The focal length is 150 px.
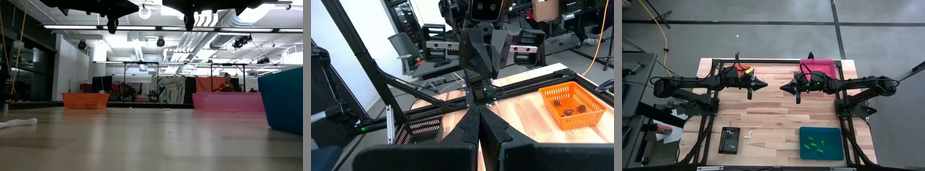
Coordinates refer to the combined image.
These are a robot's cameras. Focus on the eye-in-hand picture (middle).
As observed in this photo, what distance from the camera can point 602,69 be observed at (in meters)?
1.99

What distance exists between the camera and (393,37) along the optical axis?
2.64 m

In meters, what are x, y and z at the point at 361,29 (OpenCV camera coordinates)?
(-1.812, -0.962, 2.628)

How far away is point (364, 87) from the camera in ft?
8.86

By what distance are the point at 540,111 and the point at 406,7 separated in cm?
353.3

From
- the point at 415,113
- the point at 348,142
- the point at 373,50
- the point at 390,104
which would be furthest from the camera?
the point at 373,50

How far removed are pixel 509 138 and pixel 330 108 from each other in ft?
2.69

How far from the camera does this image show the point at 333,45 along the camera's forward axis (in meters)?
2.20

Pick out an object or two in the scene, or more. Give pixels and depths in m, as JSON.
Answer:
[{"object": "orange basket", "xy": [582, 119], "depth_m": 0.389}]

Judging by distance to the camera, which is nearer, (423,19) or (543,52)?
(543,52)

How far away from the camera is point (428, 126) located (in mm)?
564

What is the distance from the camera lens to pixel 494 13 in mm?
229

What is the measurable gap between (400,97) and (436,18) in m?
1.64

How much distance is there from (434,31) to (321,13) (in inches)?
111.70

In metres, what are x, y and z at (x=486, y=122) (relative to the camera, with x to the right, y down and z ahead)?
(0.011, 0.019, 0.078)

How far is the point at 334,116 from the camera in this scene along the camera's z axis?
0.64 meters

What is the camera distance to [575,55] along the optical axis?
2526 mm

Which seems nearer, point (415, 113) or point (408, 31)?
point (415, 113)
